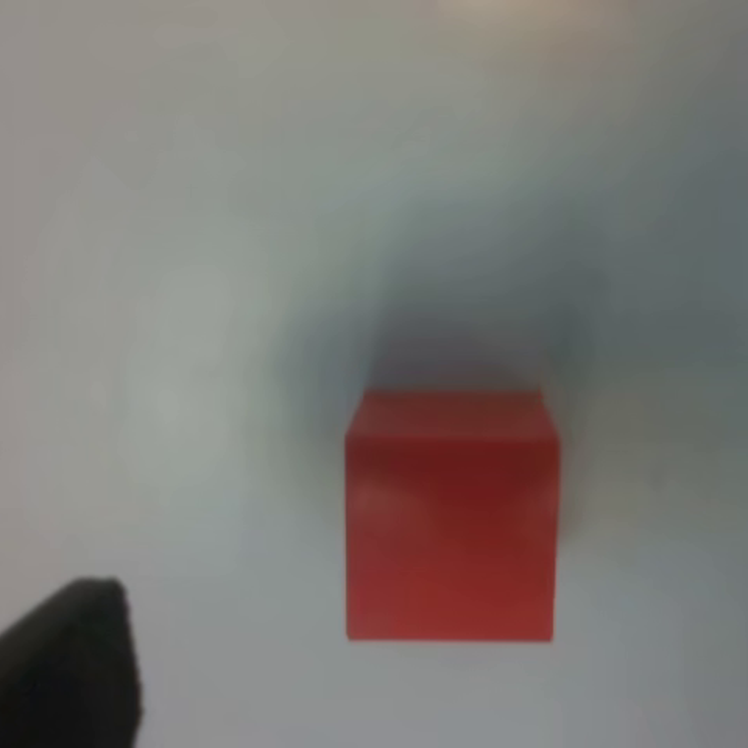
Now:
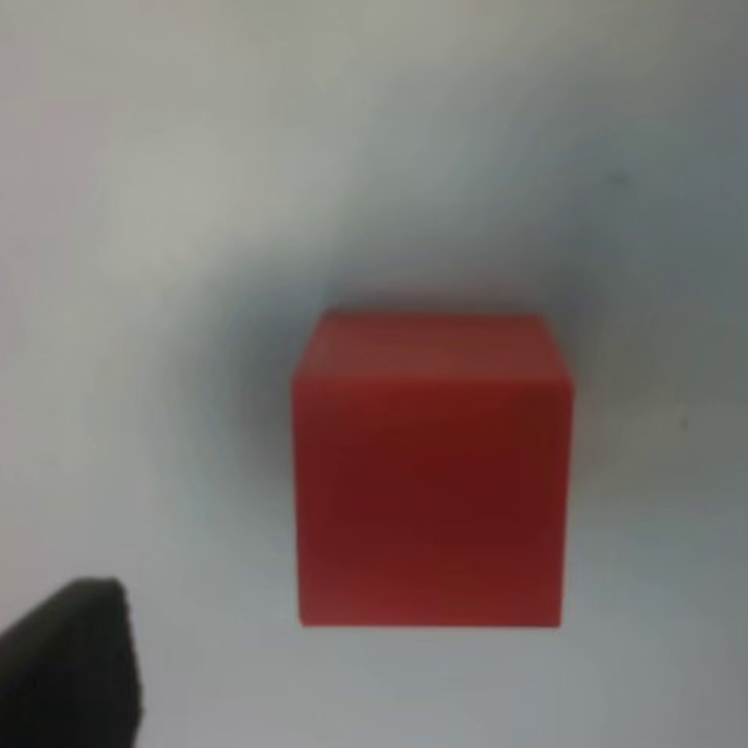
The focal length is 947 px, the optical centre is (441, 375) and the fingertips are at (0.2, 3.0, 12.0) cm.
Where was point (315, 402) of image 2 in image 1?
[362, 456]
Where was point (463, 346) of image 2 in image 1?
[477, 416]
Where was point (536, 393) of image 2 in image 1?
[533, 451]
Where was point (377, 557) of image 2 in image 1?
[408, 582]
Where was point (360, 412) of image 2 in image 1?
[397, 464]
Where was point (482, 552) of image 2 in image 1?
[488, 576]
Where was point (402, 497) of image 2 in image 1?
[428, 533]
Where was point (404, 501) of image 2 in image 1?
[429, 535]
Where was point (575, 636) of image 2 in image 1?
[569, 648]
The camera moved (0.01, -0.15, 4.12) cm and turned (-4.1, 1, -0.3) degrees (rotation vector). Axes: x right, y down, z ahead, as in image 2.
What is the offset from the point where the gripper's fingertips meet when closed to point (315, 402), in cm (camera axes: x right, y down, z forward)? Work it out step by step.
In image 1: (362, 456)
Lens distortion: small
Without the rotation = (362, 456) rotated by (4.1, -1, 0.3) degrees = (345, 388)
Shift in x = 345 − 315 = 30 px
Pixels from centre = 345 − 441 = -96 px
Depth = (focal length × move right − pixels from centre × move ahead) ÷ shift = (947 × 0.01 − (-96) × 4.12) ÷ 30 = (9.47 − (-395.52)) ÷ 30 = 404.99 ÷ 30 = 13.5 cm
Right of the camera = (x − centre x) × depth ÷ focal length = (315 − 441) × 13.5 ÷ 947 = -1.8 cm
Down from the camera = (y − centre y) × depth ÷ focal length = (402 − 375) × 13.5 ÷ 947 = 0.4 cm
Offset = (right, down, depth) − fingertips = (-1.8, 0.4, 13.5) − (0.2, 3.0, 12.0) = (-2.0, -2.6, 1.5) cm
Would closing now pinch that exact spot? no
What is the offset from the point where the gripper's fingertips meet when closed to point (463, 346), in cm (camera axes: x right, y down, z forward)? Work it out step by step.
In image 1: (477, 416)
Lens distortion: small
Without the rotation = (477, 416) rotated by (4.1, -1, 0.3) degrees = (460, 348)
Shift in x = 460 − 463 = -3 px, too small to triangulate
Estimated depth ≈ 14.8 cm
Right of the camera = (x − centre x) × depth ÷ focal length = (463 − 441) × 14.8 ÷ 947 = 0.3 cm
Down from the camera = (y − centre y) × depth ÷ focal length = (346 − 375) × 14.8 ÷ 947 = -0.5 cm
Offset = (right, down, depth) − fingertips = (0.3, -0.5, 14.8) − (0.2, 3.0, 12.0) = (0.1, -3.5, 2.8) cm
Would closing now pinch that exact spot? no
